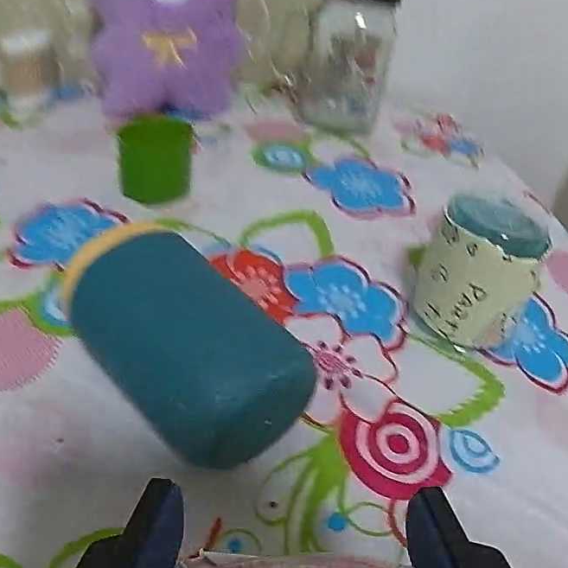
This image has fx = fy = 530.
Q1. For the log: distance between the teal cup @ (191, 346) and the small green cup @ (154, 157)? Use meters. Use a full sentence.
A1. From the teal cup @ (191, 346) to the small green cup @ (154, 157) it is 0.183 m.

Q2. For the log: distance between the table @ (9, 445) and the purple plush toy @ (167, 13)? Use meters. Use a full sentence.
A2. From the table @ (9, 445) to the purple plush toy @ (167, 13) it is 0.375 m.

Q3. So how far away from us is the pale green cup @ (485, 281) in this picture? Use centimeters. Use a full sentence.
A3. The distance from the camera to the pale green cup @ (485, 281) is 24.8 cm.

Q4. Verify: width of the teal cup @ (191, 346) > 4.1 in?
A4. no

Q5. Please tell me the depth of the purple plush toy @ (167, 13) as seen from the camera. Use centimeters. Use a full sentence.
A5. The purple plush toy @ (167, 13) has a depth from the camera of 37.9 cm.

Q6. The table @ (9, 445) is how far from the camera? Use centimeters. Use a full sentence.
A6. The table @ (9, 445) appears at a camera distance of 20.8 cm.

